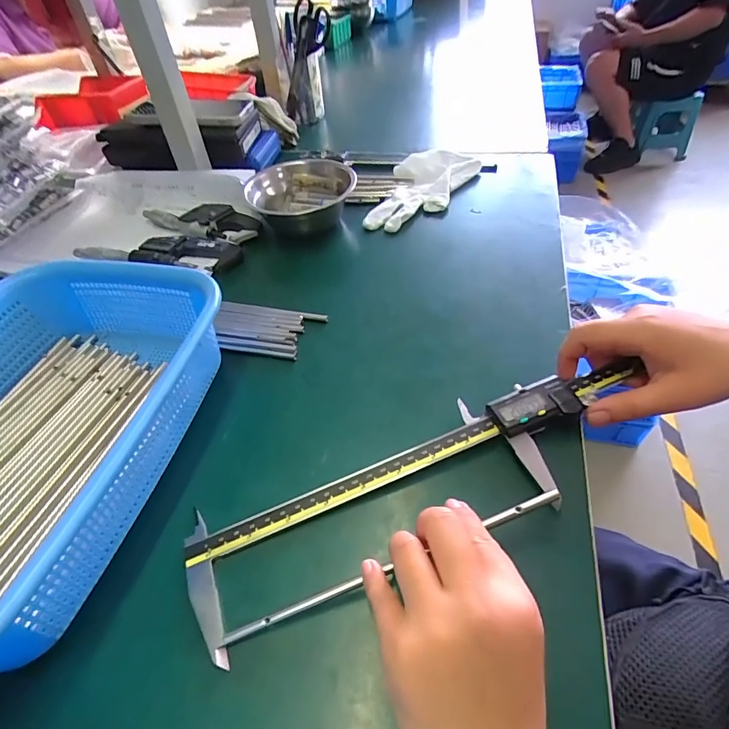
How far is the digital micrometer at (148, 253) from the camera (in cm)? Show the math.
Endpoints: (74, 249), (241, 262)
Physical size ≈ 18.6 cm
Size in the image = √((241 − 74)² + (262 − 249)²) = 168 px
Focal length ≈ 440 px
Depth = focal length × physical size / size in the image = 440 × 18.6 / 168 = 48.7 cm
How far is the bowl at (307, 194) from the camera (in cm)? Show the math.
Endpoints: (244, 188), (355, 187)
Physical size ≈ 13.2 cm
Size in the image = √((355 − 244)² + (188 − 187)²) = 111 px
Depth = focal length × physical size / size in the image = 440 × 13.2 / 111 = 52.3 cm
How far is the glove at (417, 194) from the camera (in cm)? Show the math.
Endpoints: (446, 150), (371, 231)
Physical size ≈ 13.5 cm
Size in the image = √((446 − 371)² + (231 − 150)²) = 110 px
Depth = focal length × physical size / size in the image = 440 × 13.5 / 110 = 54.0 cm
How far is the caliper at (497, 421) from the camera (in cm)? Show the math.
Endpoints: (188, 599), (642, 366)
Physical size ≈ 32.7 cm
Size in the image = √((642 − 188)² + (599 − 366)²) = 510 px
Depth = focal length × physical size / size in the image = 440 × 32.7 / 510 = 28.2 cm
